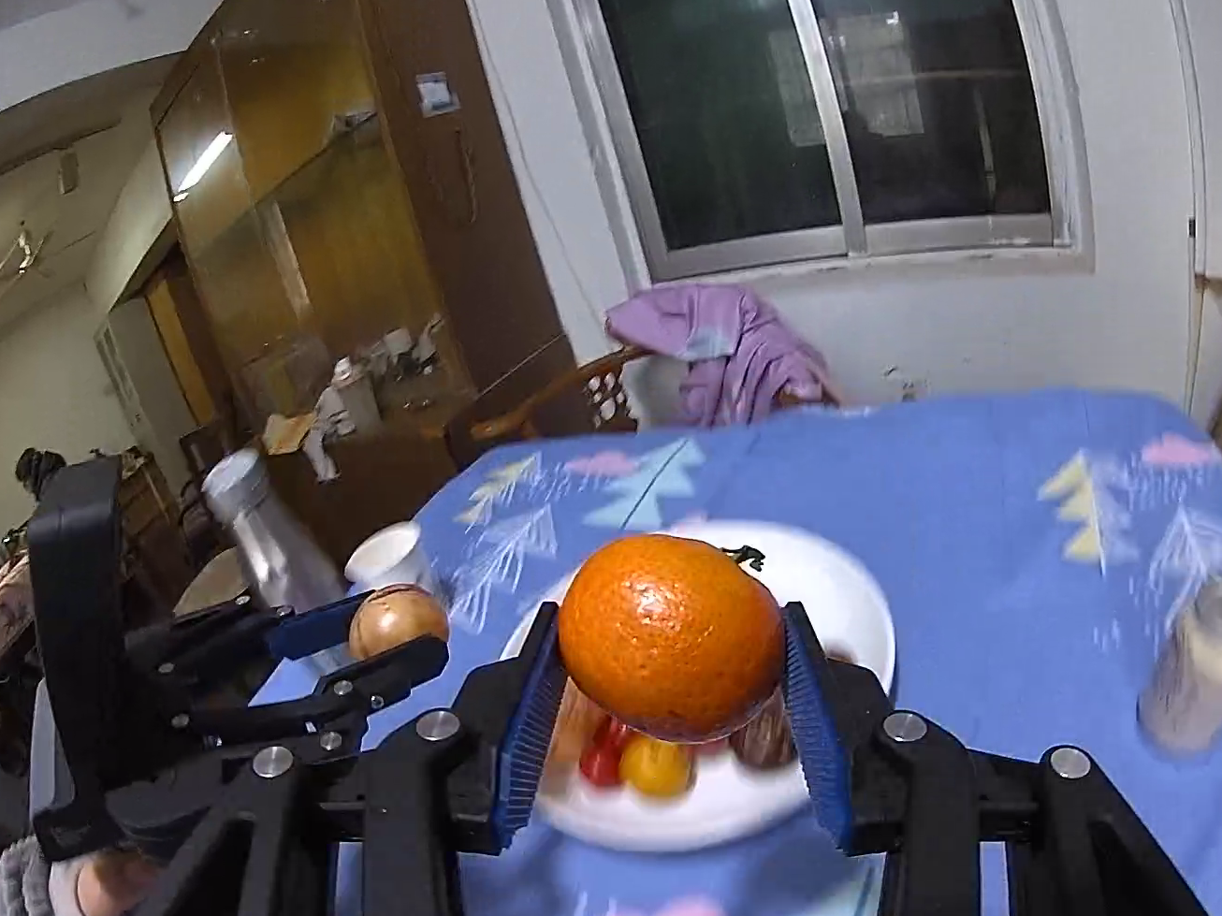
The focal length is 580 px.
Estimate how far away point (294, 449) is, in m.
1.36
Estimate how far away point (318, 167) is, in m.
1.07
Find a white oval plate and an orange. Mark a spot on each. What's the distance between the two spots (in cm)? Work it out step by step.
White oval plate: at (730, 802), depth: about 26.9 cm
Orange: at (668, 633), depth: about 9.8 cm
Offset across the image: about 15.0 cm
Depth offset = 26.9 - 9.8 = 17.1 cm
Total distance = sqrt(offset across the image^2 + depth offset^2) = sqrt(15.0^2 + 17.1^2) = 22.7 cm
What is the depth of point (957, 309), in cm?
118.8
